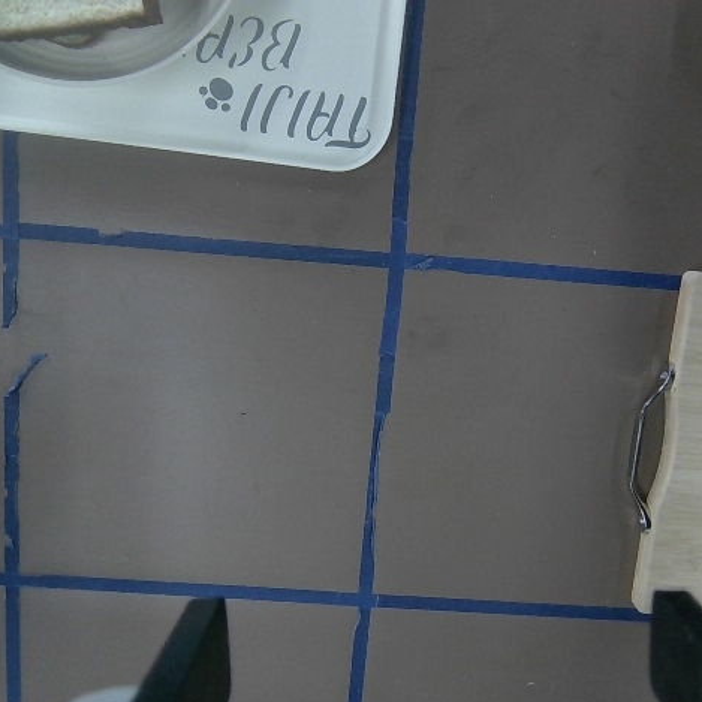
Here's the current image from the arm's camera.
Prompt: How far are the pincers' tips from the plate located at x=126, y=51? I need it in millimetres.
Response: 394 millimetres

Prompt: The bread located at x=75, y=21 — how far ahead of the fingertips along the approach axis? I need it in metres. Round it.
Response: 0.25 metres

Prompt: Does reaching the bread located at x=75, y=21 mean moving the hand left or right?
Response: left

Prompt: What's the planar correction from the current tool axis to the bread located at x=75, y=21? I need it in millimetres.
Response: left by 184 millimetres, up by 219 millimetres

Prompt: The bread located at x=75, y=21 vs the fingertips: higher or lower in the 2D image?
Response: higher

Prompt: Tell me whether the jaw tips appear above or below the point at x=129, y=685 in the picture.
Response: above

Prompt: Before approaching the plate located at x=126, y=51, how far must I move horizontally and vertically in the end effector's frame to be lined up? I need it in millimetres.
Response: left by 168 millimetres, up by 214 millimetres

